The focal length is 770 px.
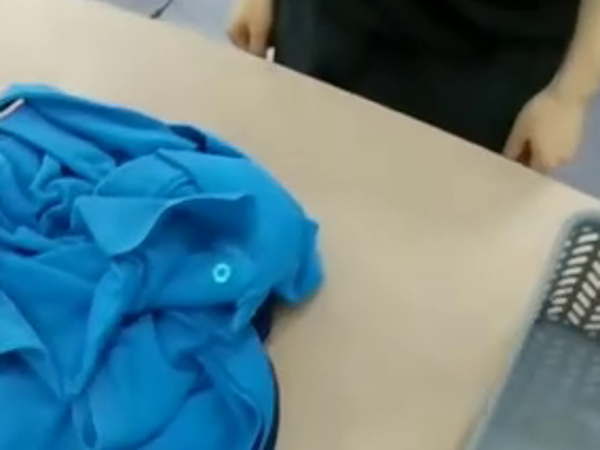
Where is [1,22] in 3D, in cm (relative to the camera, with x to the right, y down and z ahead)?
(-30.4, -21.1, 72.3)

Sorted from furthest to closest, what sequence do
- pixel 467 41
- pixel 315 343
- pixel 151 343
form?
pixel 467 41
pixel 315 343
pixel 151 343

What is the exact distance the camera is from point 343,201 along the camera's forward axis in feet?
1.935

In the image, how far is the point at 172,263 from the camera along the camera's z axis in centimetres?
45.6

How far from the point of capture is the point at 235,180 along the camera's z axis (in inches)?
19.34

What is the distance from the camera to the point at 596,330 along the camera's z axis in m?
0.509

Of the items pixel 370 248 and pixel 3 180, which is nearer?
pixel 3 180

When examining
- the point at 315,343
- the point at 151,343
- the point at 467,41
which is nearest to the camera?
the point at 151,343

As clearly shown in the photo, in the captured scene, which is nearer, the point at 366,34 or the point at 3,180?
the point at 3,180

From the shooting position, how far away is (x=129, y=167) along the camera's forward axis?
0.503 meters

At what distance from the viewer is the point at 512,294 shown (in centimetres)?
54.3

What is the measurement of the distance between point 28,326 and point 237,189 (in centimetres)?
15.6

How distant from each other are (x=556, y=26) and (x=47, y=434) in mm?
600

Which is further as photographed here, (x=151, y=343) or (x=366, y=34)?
(x=366, y=34)

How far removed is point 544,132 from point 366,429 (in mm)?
429

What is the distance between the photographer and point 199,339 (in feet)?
1.523

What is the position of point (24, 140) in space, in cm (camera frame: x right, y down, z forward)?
(-19.5, -6.3, 51.8)

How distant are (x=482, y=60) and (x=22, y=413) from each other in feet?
1.845

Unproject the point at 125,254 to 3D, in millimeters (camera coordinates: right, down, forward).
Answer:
(-104, 16, 451)

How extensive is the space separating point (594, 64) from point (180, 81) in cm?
40.2

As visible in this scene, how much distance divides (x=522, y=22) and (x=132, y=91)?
1.241 ft

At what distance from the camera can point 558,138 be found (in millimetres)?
778

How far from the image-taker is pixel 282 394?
19.81 inches
